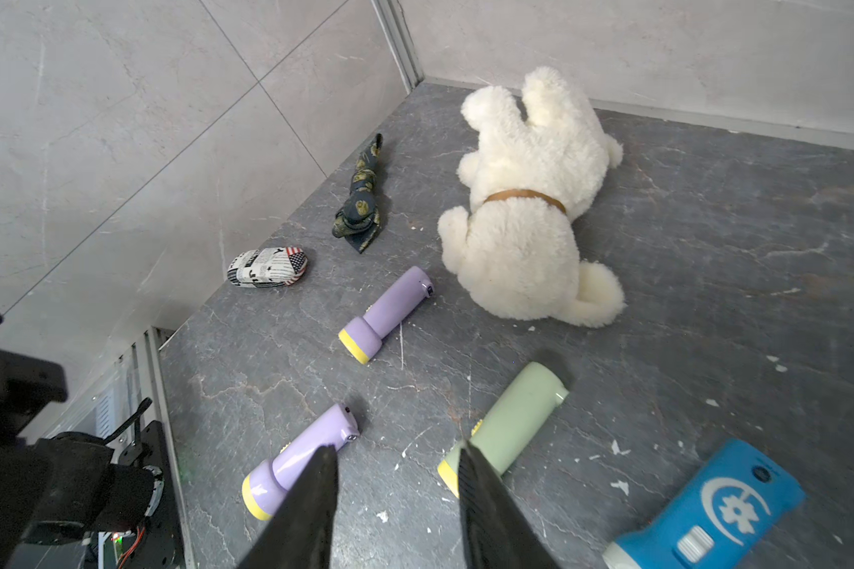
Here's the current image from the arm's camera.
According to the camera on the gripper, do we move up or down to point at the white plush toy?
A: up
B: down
A
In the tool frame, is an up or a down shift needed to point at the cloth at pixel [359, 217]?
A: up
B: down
B
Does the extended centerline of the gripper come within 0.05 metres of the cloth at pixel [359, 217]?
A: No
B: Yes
A
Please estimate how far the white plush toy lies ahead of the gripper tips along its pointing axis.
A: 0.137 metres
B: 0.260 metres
B
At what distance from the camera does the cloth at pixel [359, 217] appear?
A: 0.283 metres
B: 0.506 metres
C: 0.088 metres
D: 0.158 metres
B
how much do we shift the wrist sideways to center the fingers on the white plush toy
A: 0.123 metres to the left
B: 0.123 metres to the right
B
